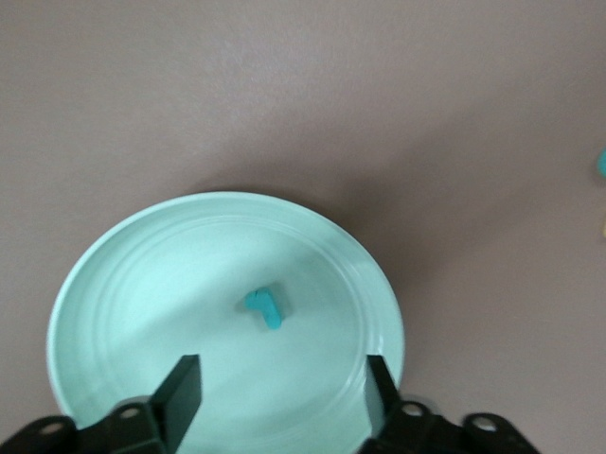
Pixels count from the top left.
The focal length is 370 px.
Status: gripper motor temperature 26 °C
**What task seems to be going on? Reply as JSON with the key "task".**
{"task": "picking up or placing a small object on a plate"}

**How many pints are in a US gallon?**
Eight pints

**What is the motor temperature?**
The gripper motor temperature is 26 °C.

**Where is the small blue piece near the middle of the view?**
The small blue piece is on the plate.

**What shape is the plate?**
The plate is round.

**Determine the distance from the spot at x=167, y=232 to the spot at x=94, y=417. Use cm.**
11.9 cm

